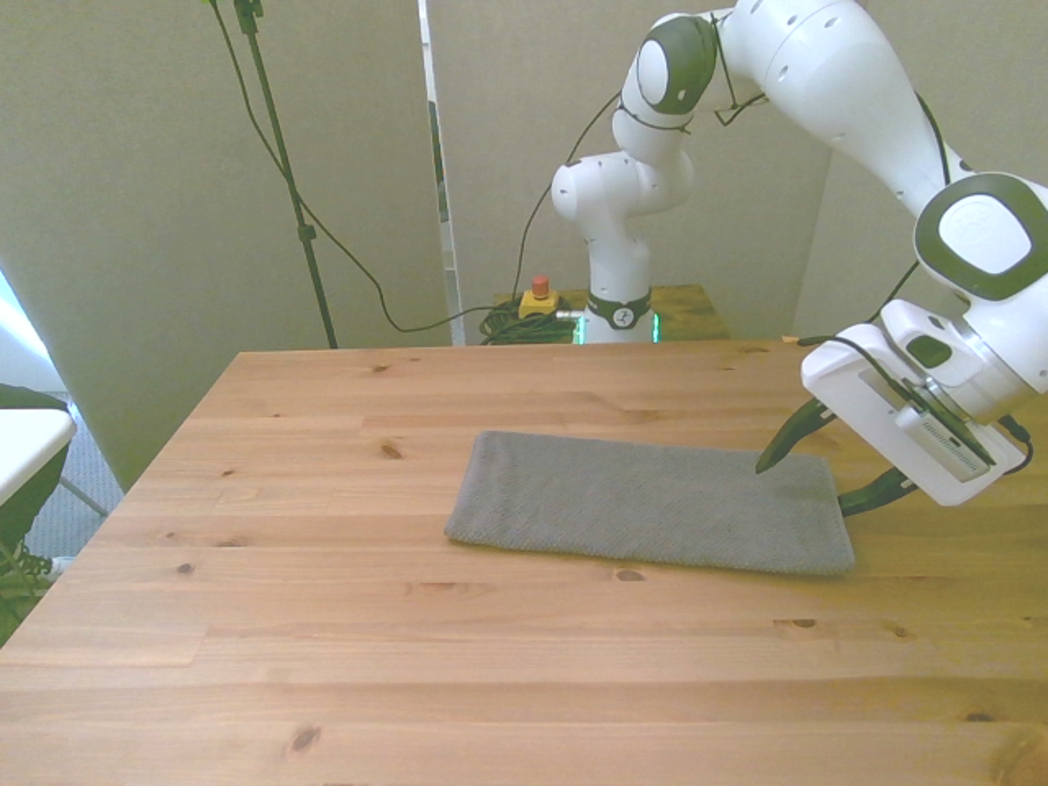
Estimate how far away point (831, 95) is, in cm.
61.1
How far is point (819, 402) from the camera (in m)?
0.584
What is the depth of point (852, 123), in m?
0.627
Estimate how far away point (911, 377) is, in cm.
53.4
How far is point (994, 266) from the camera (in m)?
0.493
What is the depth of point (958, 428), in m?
0.552
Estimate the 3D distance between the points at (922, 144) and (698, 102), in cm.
24.7
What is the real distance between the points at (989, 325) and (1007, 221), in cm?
7.9
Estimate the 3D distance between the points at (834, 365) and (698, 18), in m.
0.428
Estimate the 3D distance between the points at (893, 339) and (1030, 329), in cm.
9.1
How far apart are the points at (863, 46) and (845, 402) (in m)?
0.333
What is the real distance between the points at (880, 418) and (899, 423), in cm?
1.7
